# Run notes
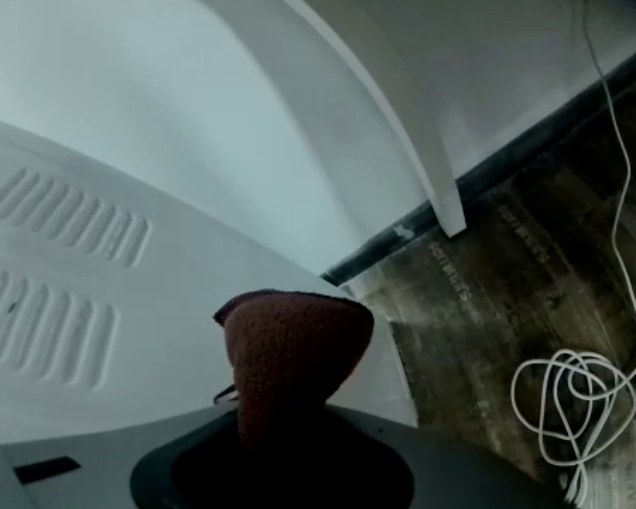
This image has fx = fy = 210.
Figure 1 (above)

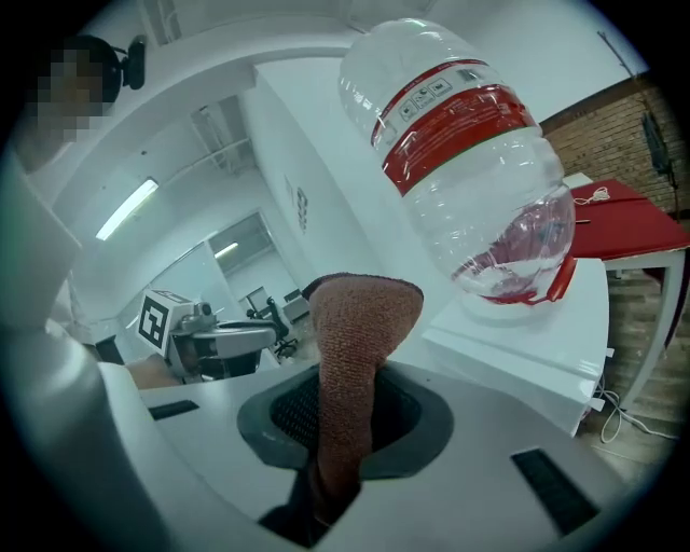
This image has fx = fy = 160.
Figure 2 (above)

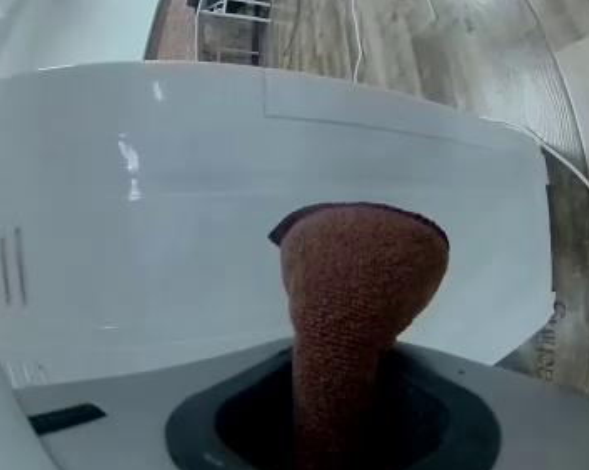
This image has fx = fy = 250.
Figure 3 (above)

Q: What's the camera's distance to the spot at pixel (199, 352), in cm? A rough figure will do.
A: About 14 cm
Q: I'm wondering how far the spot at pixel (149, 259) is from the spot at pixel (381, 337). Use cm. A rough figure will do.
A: About 12 cm
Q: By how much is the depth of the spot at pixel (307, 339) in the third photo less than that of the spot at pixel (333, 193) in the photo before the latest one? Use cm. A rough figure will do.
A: 43 cm
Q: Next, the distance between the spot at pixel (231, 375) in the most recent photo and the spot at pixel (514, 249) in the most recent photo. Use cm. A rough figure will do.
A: About 30 cm
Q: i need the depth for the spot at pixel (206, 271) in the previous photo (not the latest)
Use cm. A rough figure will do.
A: About 191 cm
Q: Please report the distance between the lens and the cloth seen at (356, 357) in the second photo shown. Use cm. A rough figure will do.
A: About 8 cm
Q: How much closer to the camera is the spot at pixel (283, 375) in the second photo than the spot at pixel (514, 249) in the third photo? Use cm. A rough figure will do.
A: 14 cm
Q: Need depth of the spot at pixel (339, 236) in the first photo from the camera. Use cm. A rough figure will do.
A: About 53 cm
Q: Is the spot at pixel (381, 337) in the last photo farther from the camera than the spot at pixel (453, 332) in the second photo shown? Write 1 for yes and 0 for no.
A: 0
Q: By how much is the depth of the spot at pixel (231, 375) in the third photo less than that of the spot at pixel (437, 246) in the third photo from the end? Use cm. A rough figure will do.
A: 45 cm
